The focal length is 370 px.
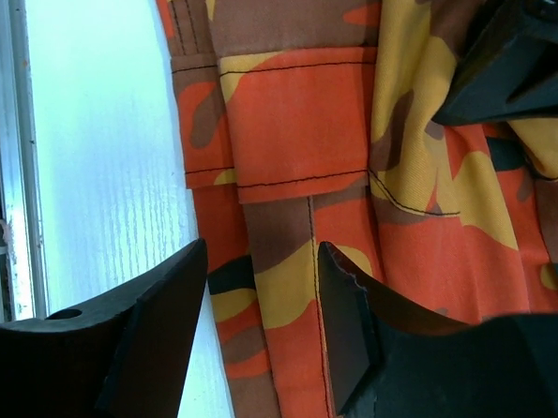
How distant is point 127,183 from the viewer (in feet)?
0.584

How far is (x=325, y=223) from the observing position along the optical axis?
171 mm

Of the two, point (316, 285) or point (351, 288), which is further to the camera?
point (316, 285)

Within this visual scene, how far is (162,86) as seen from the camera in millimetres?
178

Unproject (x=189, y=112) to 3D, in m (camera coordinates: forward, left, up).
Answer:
(0.174, 0.042, 0.046)

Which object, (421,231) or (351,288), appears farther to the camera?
(421,231)

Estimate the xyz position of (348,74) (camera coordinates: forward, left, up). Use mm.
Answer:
(167, -32, 61)

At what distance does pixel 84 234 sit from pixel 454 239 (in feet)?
0.584

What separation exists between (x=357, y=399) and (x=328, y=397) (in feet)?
0.372

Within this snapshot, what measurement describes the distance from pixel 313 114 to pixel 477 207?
0.307ft

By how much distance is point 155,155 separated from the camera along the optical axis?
179 millimetres

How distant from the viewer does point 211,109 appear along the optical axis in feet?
0.569

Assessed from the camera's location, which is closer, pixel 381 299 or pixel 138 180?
pixel 381 299

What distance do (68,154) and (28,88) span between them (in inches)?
1.40

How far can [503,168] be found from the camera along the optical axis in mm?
191

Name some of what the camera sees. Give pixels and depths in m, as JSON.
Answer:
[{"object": "trousers", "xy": [295, 130], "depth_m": 0.164}]

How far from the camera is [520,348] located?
0.105 feet

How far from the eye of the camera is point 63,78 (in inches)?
6.82
